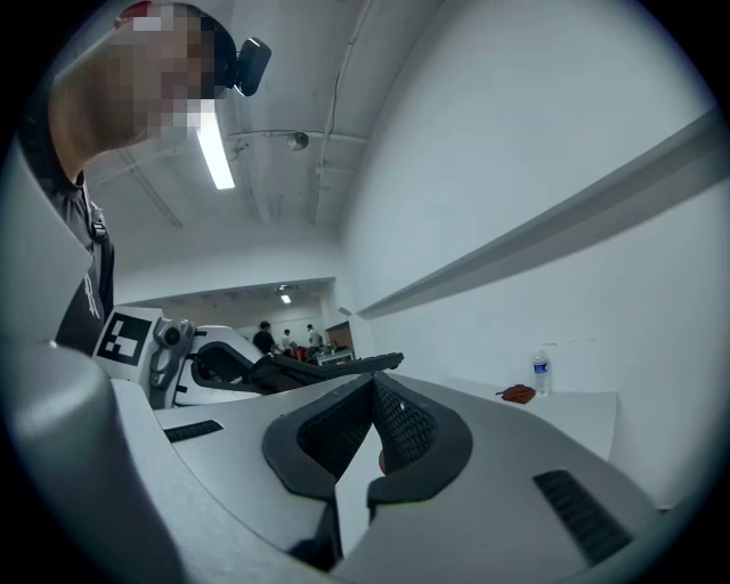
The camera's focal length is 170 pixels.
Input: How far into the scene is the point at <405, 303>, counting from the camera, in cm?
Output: About 136.6 centimetres
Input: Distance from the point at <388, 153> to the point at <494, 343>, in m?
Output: About 1.351 metres
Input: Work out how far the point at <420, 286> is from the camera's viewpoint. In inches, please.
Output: About 45.9 inches
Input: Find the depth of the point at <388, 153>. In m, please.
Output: About 1.040 metres
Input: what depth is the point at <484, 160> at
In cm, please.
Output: About 47.8 centimetres
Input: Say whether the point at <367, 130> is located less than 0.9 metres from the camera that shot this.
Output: No
